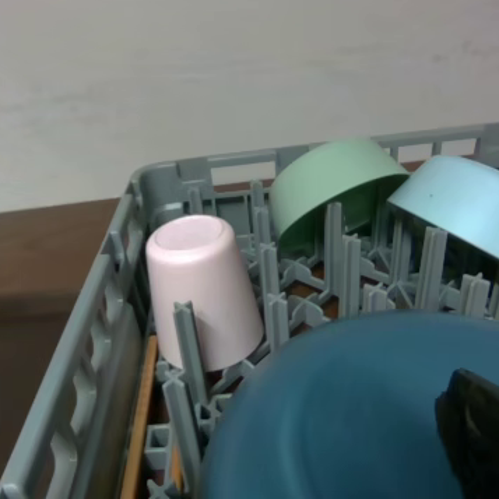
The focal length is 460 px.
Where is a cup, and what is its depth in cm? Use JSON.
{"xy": [193, 256], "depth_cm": 26.6}
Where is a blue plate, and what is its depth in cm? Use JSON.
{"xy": [327, 431], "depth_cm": 15.6}
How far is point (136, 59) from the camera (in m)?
0.54
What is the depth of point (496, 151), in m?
0.41
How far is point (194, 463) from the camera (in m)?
0.23
